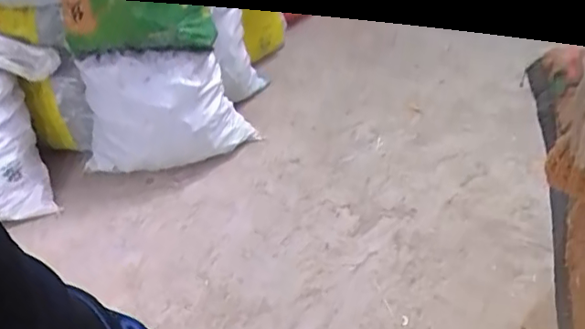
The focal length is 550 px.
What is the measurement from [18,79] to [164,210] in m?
0.421

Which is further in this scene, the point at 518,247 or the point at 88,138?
the point at 88,138

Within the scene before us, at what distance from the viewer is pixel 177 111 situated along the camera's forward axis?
3.927 ft

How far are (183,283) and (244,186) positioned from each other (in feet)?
0.851

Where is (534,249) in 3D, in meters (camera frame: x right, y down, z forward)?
(0.469, 0.166, 1.076)

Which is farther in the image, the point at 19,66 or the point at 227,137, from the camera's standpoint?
the point at 227,137

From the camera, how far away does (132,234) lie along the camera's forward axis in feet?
4.095

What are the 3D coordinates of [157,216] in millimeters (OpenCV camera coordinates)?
(-302, 116, 1242)

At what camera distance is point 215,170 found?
4.216 feet

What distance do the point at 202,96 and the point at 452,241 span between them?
0.612 m

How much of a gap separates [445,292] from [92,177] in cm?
85.8

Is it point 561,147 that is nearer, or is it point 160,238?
point 561,147

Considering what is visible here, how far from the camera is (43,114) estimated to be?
4.380 feet

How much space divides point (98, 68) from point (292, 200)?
514 mm

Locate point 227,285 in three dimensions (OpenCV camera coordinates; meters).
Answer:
(-0.126, 0.233, 1.066)

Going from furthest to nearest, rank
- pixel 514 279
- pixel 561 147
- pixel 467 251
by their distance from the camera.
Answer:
pixel 467 251 → pixel 514 279 → pixel 561 147

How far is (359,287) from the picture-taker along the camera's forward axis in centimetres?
102.9

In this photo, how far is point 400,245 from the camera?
108.7cm

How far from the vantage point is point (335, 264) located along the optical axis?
3.466ft

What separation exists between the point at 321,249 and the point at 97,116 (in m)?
0.603

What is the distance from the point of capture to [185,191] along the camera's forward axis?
4.129 feet

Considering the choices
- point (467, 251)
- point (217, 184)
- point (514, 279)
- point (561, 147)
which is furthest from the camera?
point (217, 184)

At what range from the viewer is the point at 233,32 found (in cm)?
132.8
